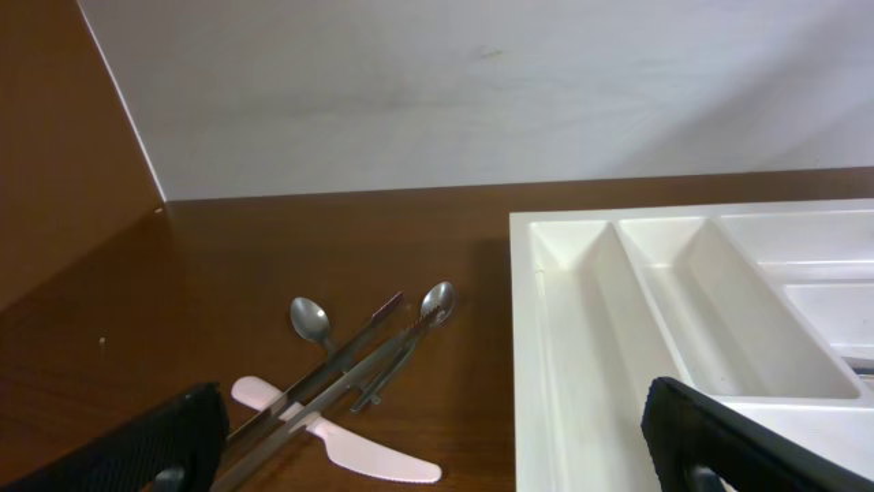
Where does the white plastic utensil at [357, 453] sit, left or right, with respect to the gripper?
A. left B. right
A

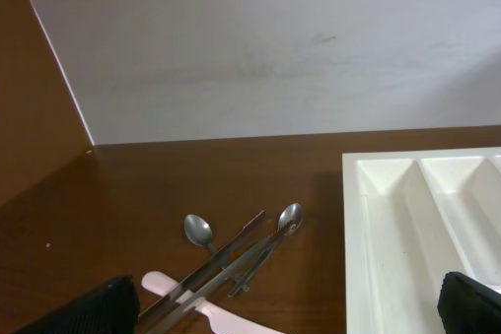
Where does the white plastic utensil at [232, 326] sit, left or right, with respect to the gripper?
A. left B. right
A

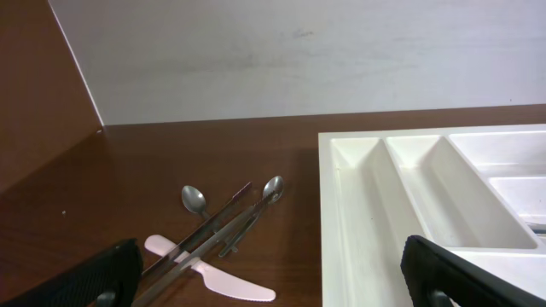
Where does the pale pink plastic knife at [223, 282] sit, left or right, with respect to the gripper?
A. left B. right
A

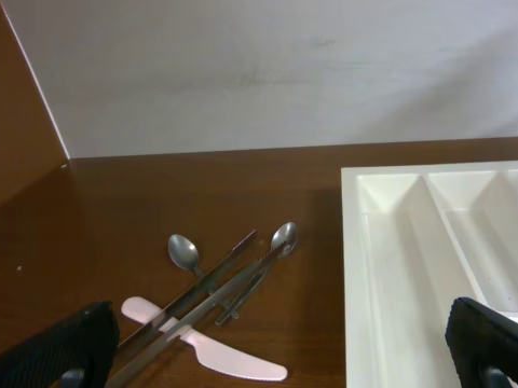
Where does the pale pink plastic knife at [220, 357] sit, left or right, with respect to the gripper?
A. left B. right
A

